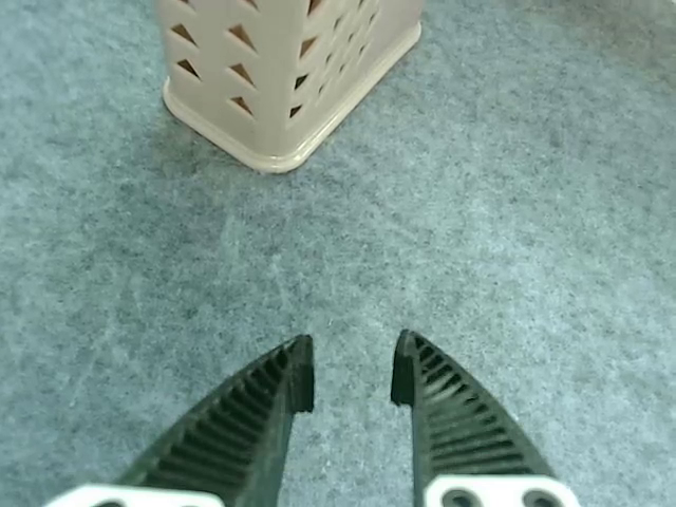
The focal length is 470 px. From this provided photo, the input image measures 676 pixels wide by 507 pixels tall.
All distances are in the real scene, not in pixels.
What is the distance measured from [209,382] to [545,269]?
150mm

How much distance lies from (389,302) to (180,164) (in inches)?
4.11

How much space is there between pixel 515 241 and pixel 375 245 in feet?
0.221

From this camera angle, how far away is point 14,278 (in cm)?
16.6

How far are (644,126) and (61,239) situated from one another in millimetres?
301

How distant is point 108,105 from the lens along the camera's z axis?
20.5cm

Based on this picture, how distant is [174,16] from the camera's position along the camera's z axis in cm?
16.6

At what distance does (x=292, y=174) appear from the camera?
0.687ft

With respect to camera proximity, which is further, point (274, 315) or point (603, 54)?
point (603, 54)

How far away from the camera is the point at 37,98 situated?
0.199 meters

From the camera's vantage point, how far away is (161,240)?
18.4 centimetres

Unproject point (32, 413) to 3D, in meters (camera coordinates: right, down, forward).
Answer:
(-0.100, 0.050, 0.150)

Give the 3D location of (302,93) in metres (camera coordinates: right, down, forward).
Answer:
(-0.018, -0.060, 0.179)

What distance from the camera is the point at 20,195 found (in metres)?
0.180

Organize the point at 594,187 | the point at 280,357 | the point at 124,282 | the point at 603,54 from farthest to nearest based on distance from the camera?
1. the point at 603,54
2. the point at 594,187
3. the point at 124,282
4. the point at 280,357

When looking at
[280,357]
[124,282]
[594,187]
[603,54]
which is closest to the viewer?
[280,357]

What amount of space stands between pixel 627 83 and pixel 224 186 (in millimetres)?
251

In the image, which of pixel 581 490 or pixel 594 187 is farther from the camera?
pixel 594 187

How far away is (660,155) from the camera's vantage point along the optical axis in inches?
10.50

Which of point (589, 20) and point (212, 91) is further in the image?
point (589, 20)

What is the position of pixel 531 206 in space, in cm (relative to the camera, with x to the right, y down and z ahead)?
(8.7, -2.3, 23.0)

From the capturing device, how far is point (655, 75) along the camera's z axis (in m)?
0.301

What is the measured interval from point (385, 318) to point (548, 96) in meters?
0.170
